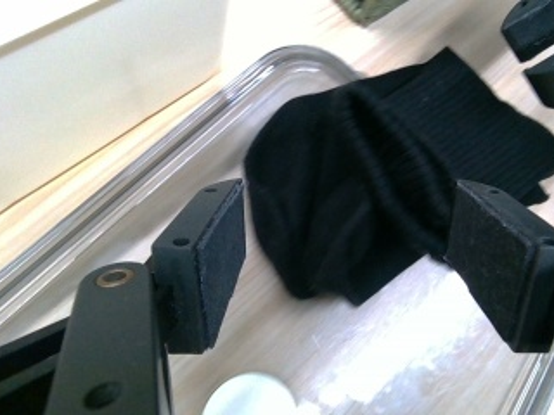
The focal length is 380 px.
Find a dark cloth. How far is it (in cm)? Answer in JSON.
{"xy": [362, 151], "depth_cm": 15.8}
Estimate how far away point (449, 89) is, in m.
0.181
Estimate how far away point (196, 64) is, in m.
0.153
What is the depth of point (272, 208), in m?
0.163
